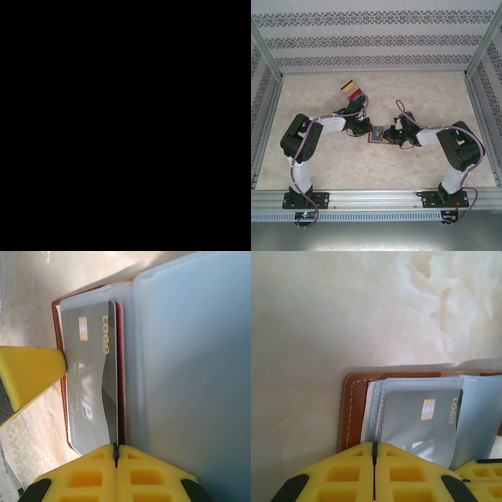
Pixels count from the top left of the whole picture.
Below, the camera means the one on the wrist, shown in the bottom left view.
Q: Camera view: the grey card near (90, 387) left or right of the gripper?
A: left
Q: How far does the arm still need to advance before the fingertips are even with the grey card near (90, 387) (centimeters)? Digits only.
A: 2.2
